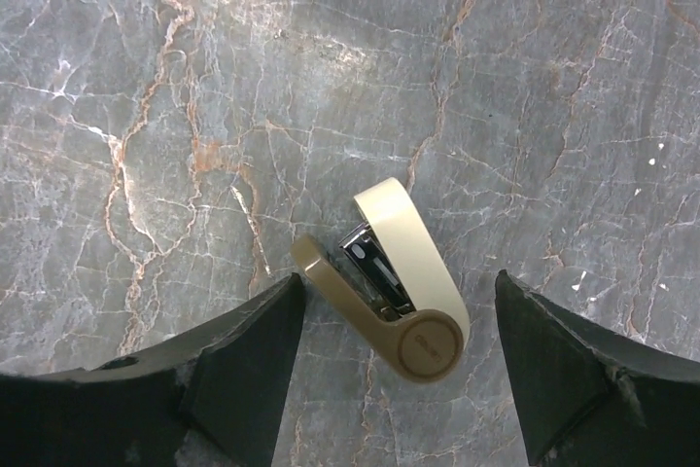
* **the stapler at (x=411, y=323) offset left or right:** 0.2 inches right
